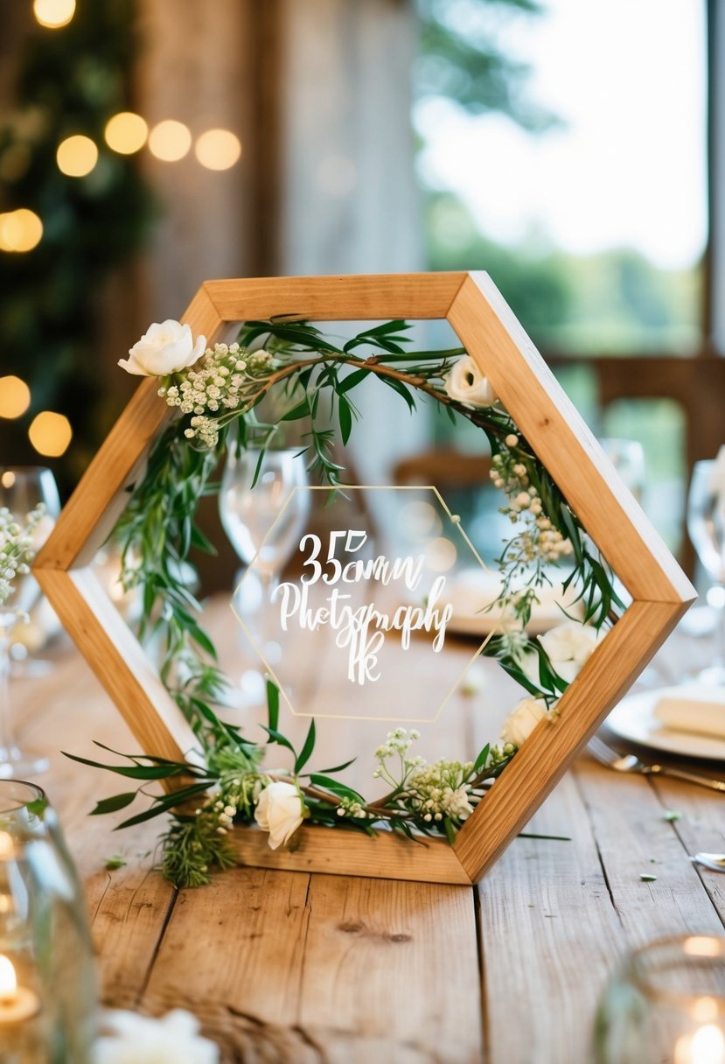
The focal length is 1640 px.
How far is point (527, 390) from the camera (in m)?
0.804
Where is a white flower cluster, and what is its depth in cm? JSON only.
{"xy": [526, 511], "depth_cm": 83.0}
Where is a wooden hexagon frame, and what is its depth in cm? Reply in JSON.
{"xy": [555, 453], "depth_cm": 79.9}
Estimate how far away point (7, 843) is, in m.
0.653
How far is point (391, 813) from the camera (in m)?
0.845
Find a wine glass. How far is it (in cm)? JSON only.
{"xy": [264, 522], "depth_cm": 111.5}
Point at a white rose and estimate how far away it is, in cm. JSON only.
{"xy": [163, 350], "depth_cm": 82.9}
